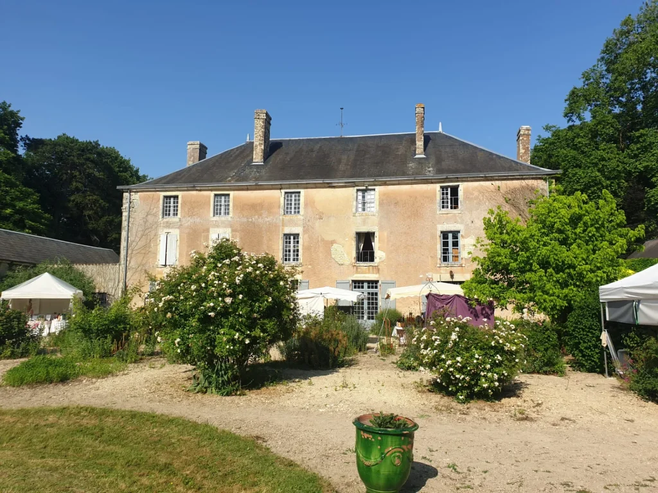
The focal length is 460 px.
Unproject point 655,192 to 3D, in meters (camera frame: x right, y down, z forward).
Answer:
(13.63, -2.27, 19.31)

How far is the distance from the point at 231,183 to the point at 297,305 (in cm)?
1277

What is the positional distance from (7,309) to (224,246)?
640 cm

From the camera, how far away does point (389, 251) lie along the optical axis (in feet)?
61.5

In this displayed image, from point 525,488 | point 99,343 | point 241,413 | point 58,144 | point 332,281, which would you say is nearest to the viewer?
point 525,488

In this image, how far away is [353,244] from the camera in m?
19.0

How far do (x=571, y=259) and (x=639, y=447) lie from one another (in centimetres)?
578

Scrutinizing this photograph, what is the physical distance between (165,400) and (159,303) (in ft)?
4.68

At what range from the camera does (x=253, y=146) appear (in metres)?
22.0

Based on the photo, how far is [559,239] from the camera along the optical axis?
10.5 m

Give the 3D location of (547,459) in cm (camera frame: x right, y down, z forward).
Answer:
(216, 212, 459)

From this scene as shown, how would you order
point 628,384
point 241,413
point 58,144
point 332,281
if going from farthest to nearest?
point 58,144, point 332,281, point 628,384, point 241,413

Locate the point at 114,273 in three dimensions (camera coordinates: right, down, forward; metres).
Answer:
(-9.37, 1.17, 20.23)

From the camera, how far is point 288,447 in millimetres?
4902

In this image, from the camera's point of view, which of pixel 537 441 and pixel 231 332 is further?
pixel 231 332

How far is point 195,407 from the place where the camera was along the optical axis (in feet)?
21.1

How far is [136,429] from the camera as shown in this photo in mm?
5254

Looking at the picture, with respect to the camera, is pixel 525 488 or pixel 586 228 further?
pixel 586 228

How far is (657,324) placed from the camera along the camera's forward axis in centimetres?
713

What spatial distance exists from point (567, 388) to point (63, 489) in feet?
23.9

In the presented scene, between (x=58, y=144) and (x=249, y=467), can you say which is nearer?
(x=249, y=467)

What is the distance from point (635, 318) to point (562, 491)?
4760mm

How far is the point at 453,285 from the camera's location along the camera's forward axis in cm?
1381
